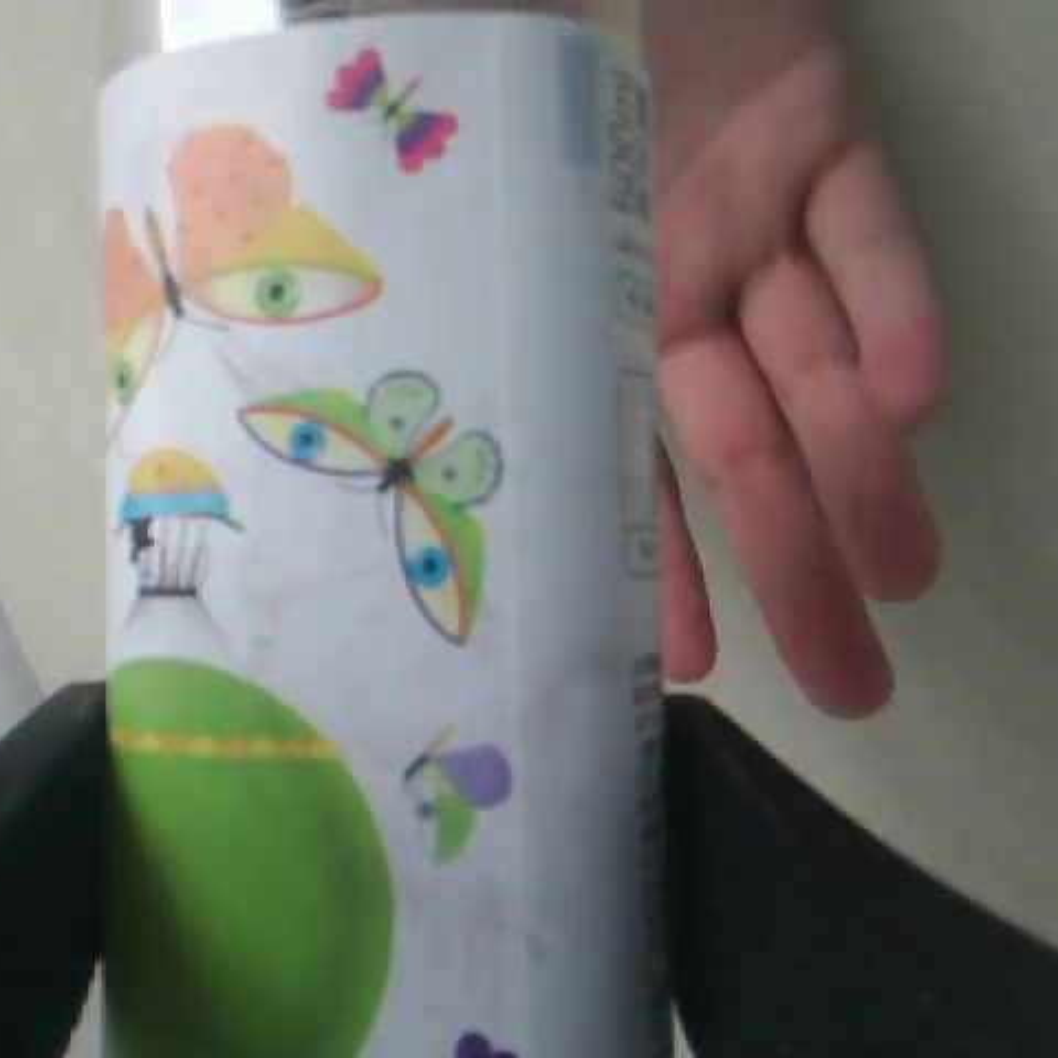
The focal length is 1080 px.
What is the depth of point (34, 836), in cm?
9.0
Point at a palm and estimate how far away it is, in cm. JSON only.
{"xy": [801, 331], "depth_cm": 19.9}
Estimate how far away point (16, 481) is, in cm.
44.1
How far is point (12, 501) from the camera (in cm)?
44.6
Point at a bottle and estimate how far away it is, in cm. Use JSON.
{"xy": [375, 210], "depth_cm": 9.8}
